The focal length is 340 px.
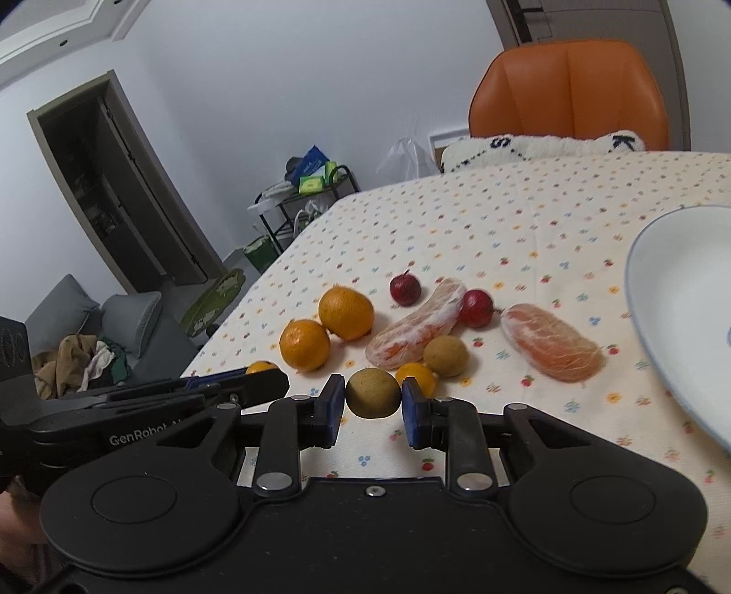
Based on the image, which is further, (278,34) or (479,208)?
(278,34)

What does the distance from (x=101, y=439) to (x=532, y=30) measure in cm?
173.2

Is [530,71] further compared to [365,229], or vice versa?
[530,71]

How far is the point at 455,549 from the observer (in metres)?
0.040

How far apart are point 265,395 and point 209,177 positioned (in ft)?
8.609

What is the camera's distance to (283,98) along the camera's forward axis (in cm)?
167.1

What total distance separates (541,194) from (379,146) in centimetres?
157.8

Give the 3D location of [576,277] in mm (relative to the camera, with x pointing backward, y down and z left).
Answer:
(-220, -19, -148)

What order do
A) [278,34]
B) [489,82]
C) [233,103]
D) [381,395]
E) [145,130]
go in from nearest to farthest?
1. [381,395]
2. [489,82]
3. [278,34]
4. [233,103]
5. [145,130]

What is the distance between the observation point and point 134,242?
2.950 metres

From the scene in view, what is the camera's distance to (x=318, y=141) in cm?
181.3

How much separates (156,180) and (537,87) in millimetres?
2638

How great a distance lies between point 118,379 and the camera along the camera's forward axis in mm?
1149

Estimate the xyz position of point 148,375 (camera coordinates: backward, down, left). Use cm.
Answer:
(-126.0, 33.0, 101.9)

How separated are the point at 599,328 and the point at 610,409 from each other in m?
0.059

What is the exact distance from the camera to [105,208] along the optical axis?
8.916 ft

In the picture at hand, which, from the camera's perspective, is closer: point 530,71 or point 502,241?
point 502,241

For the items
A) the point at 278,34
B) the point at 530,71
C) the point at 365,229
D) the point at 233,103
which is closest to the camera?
the point at 365,229

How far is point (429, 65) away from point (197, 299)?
2.376 m

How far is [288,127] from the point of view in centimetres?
179.4

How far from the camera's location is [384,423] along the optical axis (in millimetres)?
195

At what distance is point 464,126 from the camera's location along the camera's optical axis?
1.481 m

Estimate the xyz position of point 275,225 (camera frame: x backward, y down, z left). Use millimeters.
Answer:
(-2143, -509, 659)
